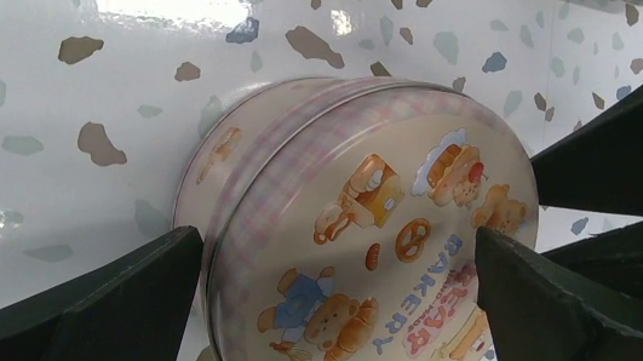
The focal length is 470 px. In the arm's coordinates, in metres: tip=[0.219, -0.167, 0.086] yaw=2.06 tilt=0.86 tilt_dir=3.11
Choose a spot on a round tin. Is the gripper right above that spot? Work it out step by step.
Round tin: at (337, 196)
Spot straight below the gripper: (336, 236)
Offset right in the picture ≈ -0.005 m
Offset up in the picture ≈ 0.015 m
Picture right, in the arm's axes = (cos(yaw), sin(yaw)) = (cos(2.06), sin(2.06)) = (-0.470, 0.883)
Picture up, in the arm's axes = (-sin(yaw), cos(yaw)) = (-0.883, -0.470)
Move = offset right × picture right + offset up × picture up = -0.005 × (-0.470, 0.883) + 0.015 × (-0.883, -0.470) = (-0.011, -0.011) m
Target = tip + move = (0.219, -0.167) + (-0.011, -0.011) = (0.208, -0.178) m
Length of the move = √((-0.011)² + (-0.011)²) = 0.016 m
Lined up (within 0.02 m)? 0.016 < 0.02, so yes
